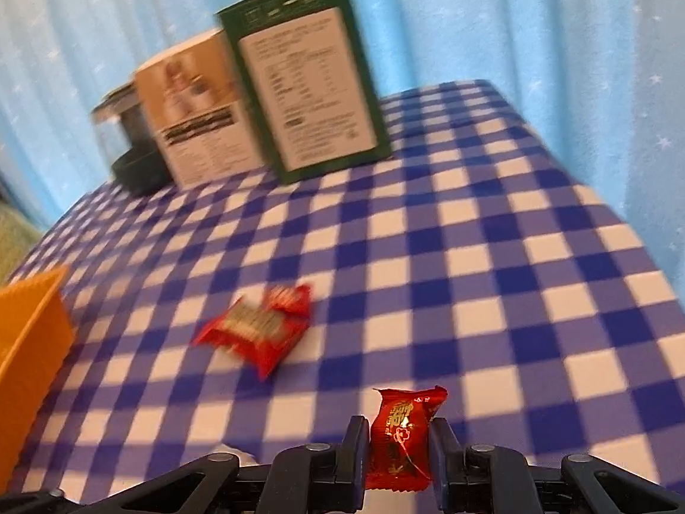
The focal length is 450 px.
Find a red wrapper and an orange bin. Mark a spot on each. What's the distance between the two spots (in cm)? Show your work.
Red wrapper: at (400, 426), depth ≈ 14.0 cm
Orange bin: at (27, 346), depth ≈ 27.5 cm
Offset in the image plane ≈ 30.9 cm
Depth offset = 27.5 - 14.0 = 13.5 cm
Distance = sqrt(offset in the image plane^2 + depth offset^2) = sqrt(30.9^2 + 13.5^2) = 33.7 cm
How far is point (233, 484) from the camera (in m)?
0.082
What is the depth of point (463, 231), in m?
0.324
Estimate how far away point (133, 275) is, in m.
0.399
